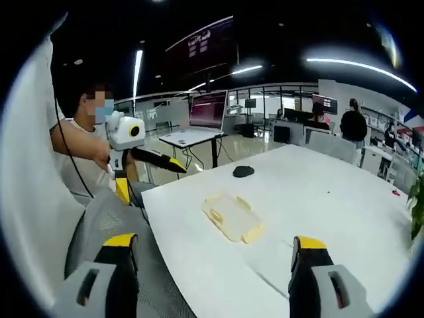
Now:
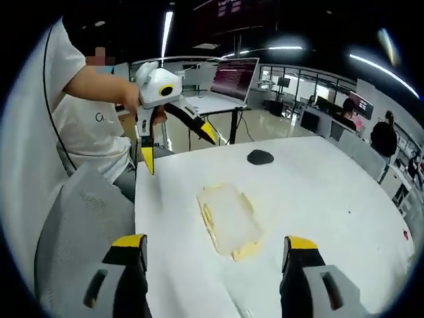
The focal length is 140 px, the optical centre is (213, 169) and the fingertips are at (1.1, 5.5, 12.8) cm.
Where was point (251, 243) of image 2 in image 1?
[255, 228]
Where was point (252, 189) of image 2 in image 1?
[244, 194]
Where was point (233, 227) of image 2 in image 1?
[237, 221]
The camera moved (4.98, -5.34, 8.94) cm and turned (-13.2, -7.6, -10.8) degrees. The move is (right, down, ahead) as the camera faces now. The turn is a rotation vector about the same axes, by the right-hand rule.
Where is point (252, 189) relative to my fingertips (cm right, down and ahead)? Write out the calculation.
Same point in image 1: (244, 194)
Lens distortion: small
With the camera's turn undone = (244, 194) rotated by (13.2, 7.6, 10.8) degrees = (261, 169)
Disparity in y = 169 − 189 = -20 px
Pixels from centre = 169 − 169 = 0 px
Depth = (focal length × move down − pixels from centre × move ahead) / disparity = (140 × (-5.34) − 0 × 8.94) / (-20) = (-747.6 − 0) / (-20) = -747.6 / (-20) = 37.4 cm
Right of the camera ≈ 10.8 cm
Down from the camera ≈ 5.7 cm
From the fingertips = (right, down, depth) − fingertips = (10.8, 5.7, 37.4) − (1.1, 5.5, 12.8) = (9.7, 0.2, 24.6) cm
If I closed now, would that point be between the fingertips? no
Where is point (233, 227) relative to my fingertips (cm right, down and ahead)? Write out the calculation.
Same point in image 1: (237, 221)
Lens distortion: small
With the camera's turn undone = (237, 221) rotated by (13.2, 7.6, 10.8) degrees = (248, 193)
Disparity in y = 193 − 227 = -34 px
Pixels from centre = 193 − 169 = 24 px
Depth = (focal length × move down − pixels from centre × move ahead) / disparity = (140 × (-5.34) − 24 × 8.94) / (-34) = (-747.6 − 214.56) / (-34) = -962.16 / (-34) = 28.3 cm
Right of the camera ≈ 4.4 cm
Down from the camera ≈ 12.7 cm
From the fingertips = (right, down, depth) − fingertips = (4.4, 12.7, 28.3) − (1.1, 5.5, 12.8) = (3.3, 7.2, 15.5) cm
If I closed now, would that point be between the fingertips? no
